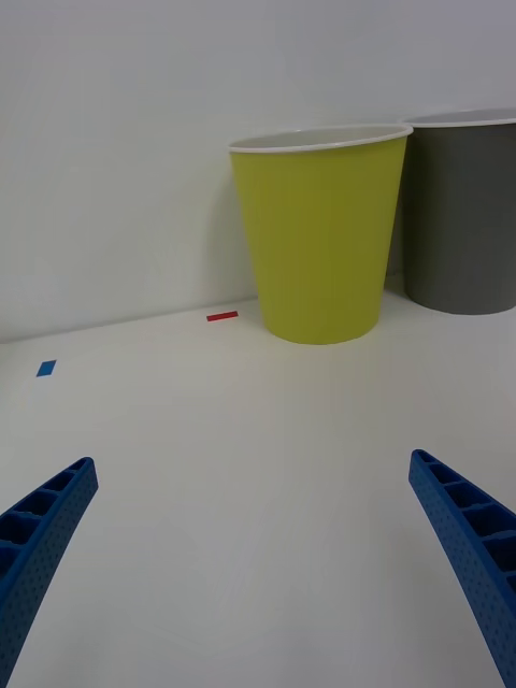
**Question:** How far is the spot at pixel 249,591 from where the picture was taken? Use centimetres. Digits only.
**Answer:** 26.5

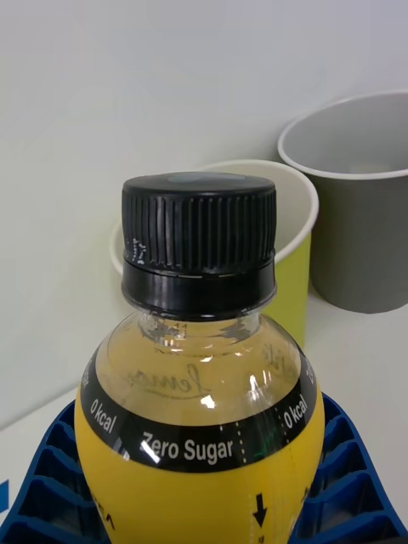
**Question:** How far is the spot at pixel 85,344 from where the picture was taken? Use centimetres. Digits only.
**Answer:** 47.7

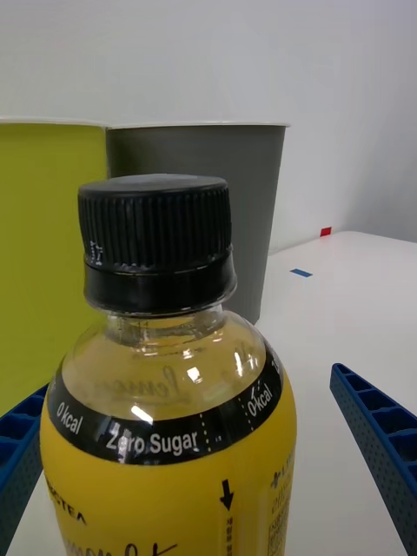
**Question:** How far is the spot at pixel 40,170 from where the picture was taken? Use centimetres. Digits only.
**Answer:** 20.7

